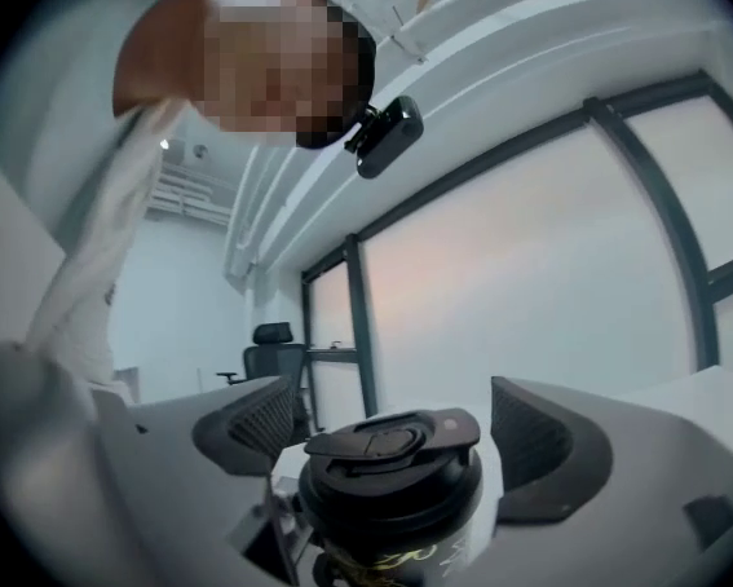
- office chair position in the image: <273, 348>
